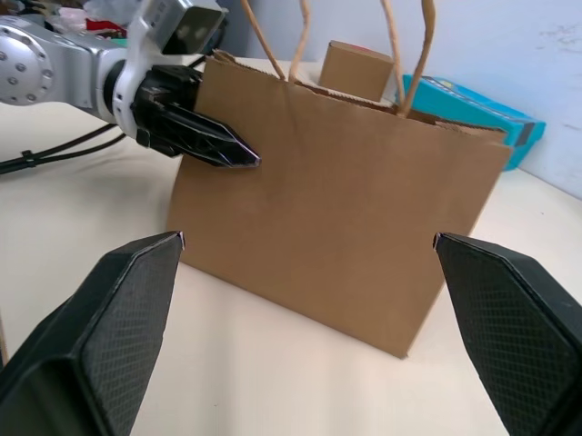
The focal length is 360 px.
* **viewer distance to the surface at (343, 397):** 0.220 metres
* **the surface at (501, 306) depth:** 0.071 metres
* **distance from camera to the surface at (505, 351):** 0.069 metres
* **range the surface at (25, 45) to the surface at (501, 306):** 0.311 metres
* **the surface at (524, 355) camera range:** 0.064 metres
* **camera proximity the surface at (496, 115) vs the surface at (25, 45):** the surface at (25, 45)
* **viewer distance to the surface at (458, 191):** 0.211 metres
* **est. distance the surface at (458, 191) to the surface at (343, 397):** 0.144 metres
